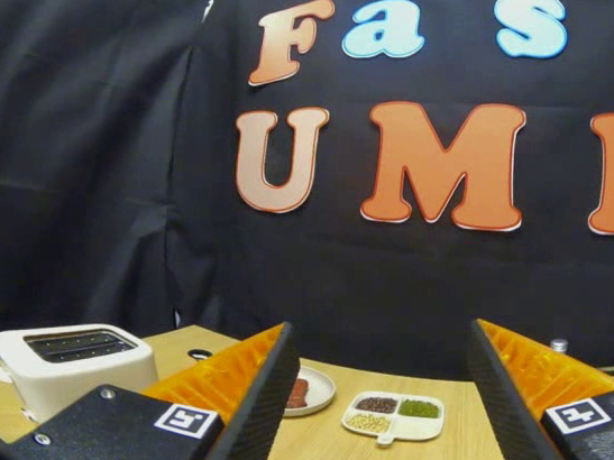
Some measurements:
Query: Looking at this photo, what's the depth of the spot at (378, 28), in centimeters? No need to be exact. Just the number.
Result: 92
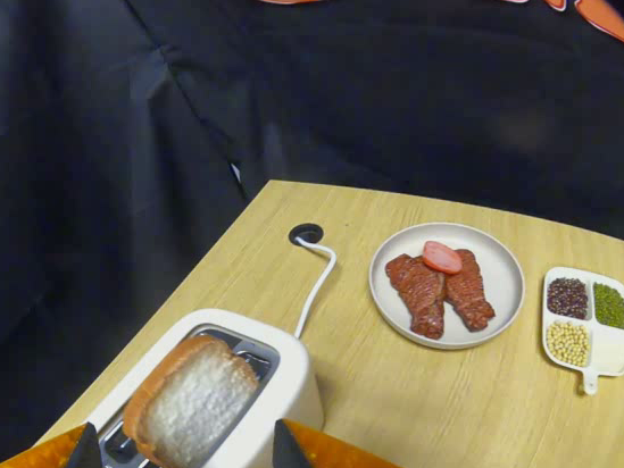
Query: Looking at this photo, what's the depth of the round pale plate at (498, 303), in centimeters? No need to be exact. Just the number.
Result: 43
